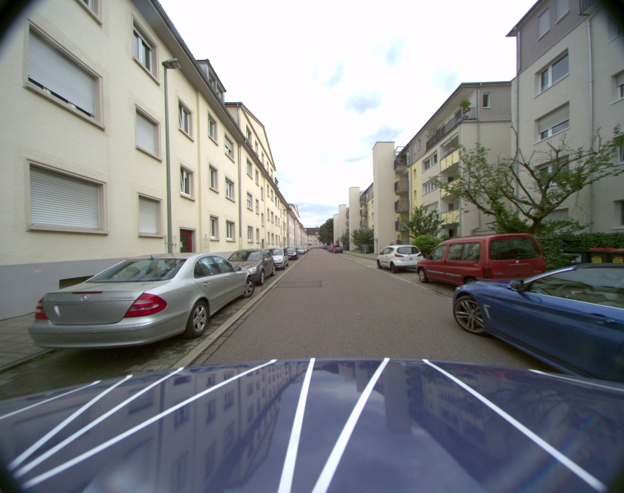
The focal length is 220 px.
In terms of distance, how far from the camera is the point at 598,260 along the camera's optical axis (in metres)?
8.04

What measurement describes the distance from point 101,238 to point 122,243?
768mm

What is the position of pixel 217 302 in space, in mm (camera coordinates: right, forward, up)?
(-1983, 4539, -1106)

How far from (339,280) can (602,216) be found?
484 inches

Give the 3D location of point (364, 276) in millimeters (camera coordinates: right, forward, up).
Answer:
(2665, 11484, -1448)

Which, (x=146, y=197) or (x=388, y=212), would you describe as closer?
(x=146, y=197)

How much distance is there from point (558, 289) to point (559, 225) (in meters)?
12.3

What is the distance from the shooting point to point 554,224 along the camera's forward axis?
10.2 meters

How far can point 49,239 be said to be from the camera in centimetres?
515

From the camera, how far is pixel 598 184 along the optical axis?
33.0 ft

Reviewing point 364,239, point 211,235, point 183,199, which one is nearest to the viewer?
point 183,199

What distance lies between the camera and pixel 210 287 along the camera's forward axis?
4.30 m

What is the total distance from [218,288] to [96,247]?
4564mm

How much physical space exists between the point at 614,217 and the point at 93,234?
19855 millimetres

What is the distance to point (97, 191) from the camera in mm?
6385

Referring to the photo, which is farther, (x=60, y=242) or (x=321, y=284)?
(x=321, y=284)

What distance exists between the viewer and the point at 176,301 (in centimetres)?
330

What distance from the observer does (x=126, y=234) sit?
7270 mm

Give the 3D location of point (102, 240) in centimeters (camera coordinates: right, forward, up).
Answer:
(-618, 641, 25)

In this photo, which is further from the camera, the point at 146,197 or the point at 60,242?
the point at 146,197

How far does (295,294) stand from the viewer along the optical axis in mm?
7539

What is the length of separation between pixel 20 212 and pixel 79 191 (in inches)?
61.7

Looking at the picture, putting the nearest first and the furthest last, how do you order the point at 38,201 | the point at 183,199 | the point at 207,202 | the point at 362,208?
the point at 38,201 < the point at 183,199 < the point at 207,202 < the point at 362,208
